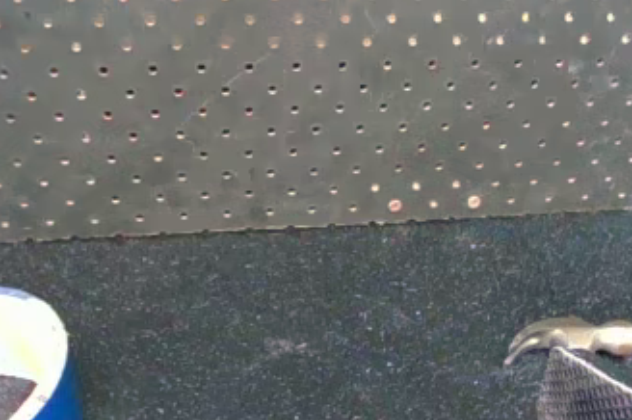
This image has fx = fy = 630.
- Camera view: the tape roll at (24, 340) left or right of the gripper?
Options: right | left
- left
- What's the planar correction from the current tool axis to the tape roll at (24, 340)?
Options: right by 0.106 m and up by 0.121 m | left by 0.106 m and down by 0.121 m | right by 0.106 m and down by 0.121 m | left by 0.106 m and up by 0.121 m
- left by 0.106 m and down by 0.121 m
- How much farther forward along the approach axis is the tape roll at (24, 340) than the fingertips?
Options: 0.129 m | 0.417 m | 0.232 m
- 0.129 m
